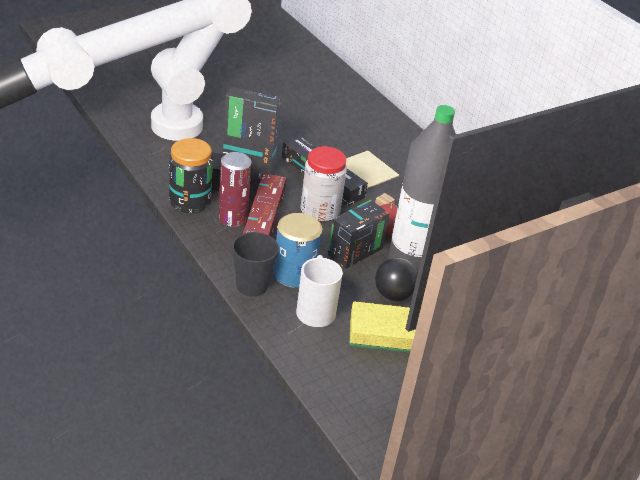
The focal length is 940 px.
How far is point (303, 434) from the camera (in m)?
2.31
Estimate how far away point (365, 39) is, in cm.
229.8
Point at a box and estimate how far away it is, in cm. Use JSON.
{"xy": [252, 128], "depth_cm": 175.3}
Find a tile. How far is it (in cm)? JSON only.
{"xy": [370, 168], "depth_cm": 188.9}
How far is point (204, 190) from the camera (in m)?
1.70
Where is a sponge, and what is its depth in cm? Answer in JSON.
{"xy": [380, 327], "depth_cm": 149.8}
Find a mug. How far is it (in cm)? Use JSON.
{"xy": [317, 296], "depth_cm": 148.9}
